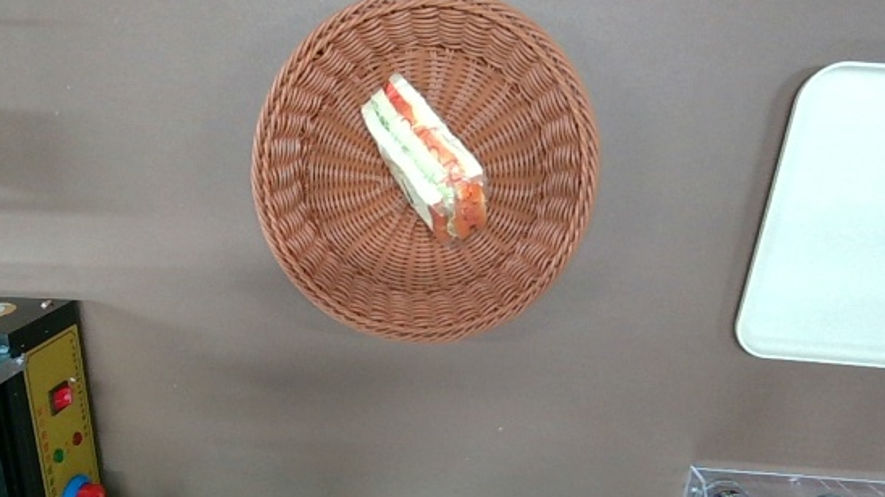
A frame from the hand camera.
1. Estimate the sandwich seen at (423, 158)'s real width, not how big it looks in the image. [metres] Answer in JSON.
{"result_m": 0.055}
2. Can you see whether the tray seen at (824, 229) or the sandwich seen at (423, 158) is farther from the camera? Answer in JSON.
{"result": "tray"}
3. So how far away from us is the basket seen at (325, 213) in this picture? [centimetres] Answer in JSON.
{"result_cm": 58.8}
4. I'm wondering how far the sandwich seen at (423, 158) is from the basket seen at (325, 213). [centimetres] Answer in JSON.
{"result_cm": 14.3}
